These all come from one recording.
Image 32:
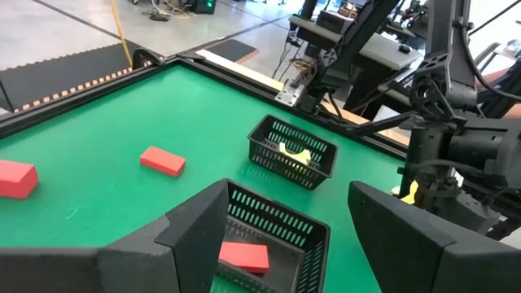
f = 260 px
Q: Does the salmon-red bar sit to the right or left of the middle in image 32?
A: Left.
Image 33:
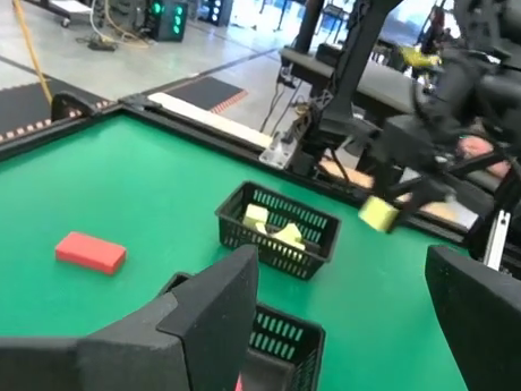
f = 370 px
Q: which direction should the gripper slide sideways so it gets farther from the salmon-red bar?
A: Right.
